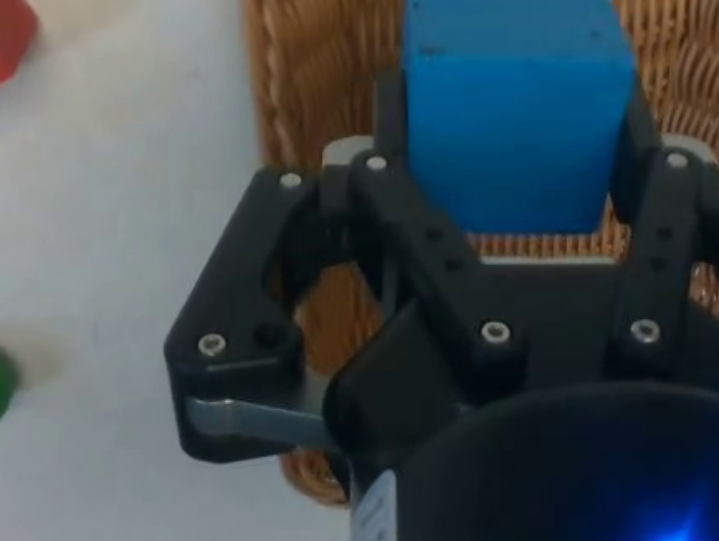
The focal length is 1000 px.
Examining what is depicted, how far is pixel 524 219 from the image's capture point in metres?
0.216

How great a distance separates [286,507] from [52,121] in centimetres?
25.4

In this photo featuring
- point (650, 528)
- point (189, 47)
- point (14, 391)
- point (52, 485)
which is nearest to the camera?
point (650, 528)

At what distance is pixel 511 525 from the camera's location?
0.107 m

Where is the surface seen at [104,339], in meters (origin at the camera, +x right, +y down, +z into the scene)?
(-0.120, 0.033, 0.478)

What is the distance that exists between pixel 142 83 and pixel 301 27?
0.089m

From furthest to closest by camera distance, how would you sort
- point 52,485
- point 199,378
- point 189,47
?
1. point 52,485
2. point 189,47
3. point 199,378

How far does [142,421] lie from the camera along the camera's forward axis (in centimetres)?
51.1

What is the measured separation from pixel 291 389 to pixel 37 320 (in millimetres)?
347

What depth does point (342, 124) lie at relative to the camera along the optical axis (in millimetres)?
386

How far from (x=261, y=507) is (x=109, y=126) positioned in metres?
0.241

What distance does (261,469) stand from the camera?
53.5 cm

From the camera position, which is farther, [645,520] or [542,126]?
[542,126]

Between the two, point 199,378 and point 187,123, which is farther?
point 187,123

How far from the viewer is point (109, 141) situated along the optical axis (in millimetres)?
414

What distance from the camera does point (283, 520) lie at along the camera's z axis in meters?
0.562

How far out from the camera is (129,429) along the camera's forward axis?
0.514 metres

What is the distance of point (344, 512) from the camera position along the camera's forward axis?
560 mm

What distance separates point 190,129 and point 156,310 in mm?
97

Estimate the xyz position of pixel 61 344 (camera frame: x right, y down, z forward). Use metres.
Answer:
(-0.140, 0.035, 0.479)

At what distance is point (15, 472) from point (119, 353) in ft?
0.332

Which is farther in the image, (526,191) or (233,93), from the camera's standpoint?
(233,93)

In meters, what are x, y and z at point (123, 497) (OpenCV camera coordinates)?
(-0.126, 0.121, 0.544)
